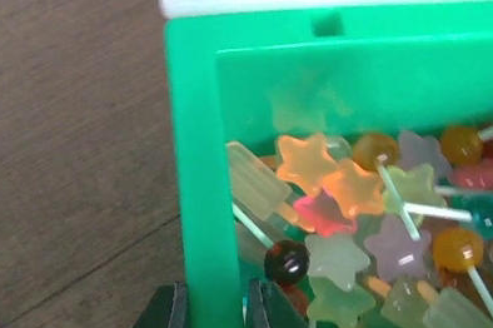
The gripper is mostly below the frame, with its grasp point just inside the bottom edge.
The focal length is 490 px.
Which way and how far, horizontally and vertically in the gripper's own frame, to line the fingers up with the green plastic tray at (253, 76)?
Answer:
8 millimeters right, then 35 millimeters up.
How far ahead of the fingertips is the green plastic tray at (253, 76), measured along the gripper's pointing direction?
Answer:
Approximately 40 millimeters.
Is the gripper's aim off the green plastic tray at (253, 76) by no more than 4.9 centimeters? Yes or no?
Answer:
Yes
